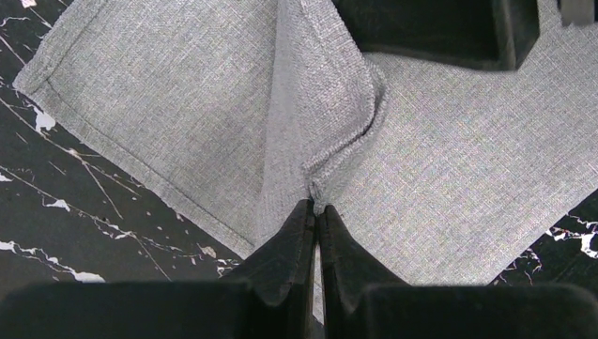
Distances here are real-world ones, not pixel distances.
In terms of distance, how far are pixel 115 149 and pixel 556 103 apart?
0.779 ft

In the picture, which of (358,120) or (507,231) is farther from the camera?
(507,231)

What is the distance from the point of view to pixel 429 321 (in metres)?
0.03

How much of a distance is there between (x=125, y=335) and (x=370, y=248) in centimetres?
22.0

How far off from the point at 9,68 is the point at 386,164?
19.5cm

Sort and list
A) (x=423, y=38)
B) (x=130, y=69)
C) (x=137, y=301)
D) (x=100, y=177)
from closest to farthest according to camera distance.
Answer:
(x=137, y=301), (x=423, y=38), (x=130, y=69), (x=100, y=177)

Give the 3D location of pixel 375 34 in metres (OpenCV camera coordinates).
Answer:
(0.026, -0.046, 0.137)

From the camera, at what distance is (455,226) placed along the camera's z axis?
23.5 centimetres

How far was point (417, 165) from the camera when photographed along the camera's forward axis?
226 millimetres

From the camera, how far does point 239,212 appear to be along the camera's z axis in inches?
9.06

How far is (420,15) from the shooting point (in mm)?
120

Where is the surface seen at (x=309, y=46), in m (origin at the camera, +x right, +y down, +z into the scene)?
(0.004, -0.046, 0.151)

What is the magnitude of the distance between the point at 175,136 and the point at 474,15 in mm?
157

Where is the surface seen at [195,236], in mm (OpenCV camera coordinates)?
(-59, 38, 237)

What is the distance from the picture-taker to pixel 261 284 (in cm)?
7.7

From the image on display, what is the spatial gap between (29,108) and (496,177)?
0.25 m

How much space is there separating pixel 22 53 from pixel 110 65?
0.04 meters

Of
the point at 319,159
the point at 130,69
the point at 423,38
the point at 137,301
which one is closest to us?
the point at 137,301

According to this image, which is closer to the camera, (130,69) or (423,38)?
(423,38)

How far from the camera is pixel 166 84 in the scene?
205 millimetres

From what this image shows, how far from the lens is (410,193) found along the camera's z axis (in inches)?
9.12

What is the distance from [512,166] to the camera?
224 mm
